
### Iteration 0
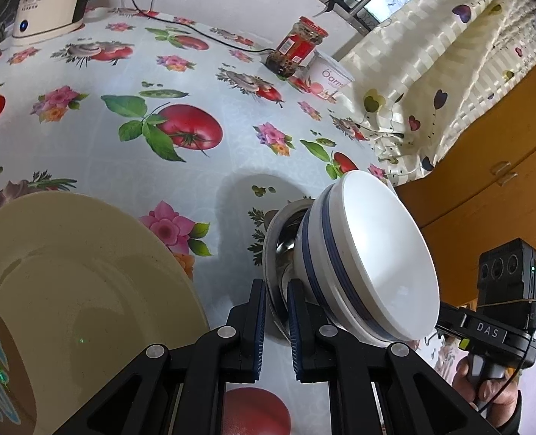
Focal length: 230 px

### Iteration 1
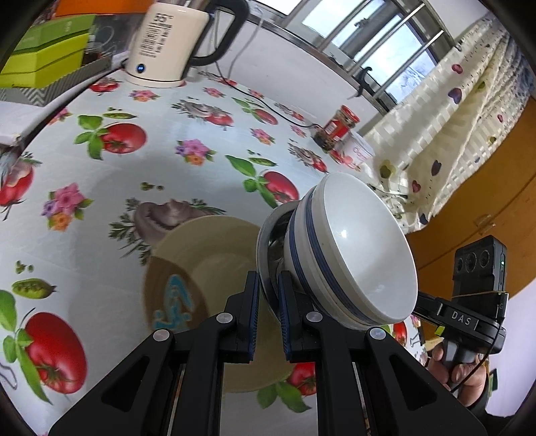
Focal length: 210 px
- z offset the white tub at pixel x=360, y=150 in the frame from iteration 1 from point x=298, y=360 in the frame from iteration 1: 47.0 cm
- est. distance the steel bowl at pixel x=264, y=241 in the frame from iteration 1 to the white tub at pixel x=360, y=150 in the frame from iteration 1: 53.9 cm
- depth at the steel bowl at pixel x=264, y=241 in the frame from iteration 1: 13.6 cm
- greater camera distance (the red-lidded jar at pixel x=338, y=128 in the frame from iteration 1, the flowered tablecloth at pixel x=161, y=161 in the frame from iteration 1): The red-lidded jar
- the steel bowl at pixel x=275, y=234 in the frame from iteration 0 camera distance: 14.2 cm
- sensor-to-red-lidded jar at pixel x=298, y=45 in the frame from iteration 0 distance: 35.1 cm
